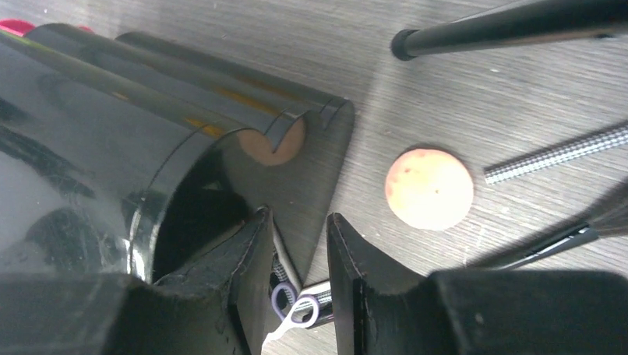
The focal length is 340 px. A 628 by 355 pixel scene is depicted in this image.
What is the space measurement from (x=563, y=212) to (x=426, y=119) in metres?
0.104

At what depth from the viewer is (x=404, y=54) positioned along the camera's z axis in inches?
8.33

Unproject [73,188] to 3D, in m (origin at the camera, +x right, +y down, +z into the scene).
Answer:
(-0.093, 0.004, 0.126)

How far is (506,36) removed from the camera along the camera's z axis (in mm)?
102

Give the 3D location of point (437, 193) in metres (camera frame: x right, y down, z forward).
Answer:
(0.084, 0.011, 0.232)

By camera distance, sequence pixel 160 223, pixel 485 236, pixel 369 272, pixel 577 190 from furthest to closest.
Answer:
pixel 485 236 → pixel 577 190 → pixel 160 223 → pixel 369 272

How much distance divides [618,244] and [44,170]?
30.7 cm

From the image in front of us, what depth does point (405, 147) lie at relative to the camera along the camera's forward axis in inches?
9.57

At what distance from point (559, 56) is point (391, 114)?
0.100 metres

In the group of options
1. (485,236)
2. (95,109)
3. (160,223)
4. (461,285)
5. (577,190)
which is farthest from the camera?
(485,236)

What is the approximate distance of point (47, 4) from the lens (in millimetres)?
350

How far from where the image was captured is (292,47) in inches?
10.05

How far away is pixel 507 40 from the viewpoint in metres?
0.104

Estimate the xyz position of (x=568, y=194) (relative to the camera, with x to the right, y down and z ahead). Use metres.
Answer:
(0.158, 0.010, 0.212)

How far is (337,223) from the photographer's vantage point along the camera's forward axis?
12.3 centimetres

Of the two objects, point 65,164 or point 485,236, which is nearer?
point 65,164

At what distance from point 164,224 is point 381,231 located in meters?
0.187

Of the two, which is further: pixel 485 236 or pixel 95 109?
pixel 485 236

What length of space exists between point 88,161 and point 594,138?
255mm

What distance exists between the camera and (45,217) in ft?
0.433

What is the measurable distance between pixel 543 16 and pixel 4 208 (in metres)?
0.205

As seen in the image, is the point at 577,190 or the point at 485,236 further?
the point at 485,236

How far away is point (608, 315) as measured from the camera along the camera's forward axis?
0.105ft
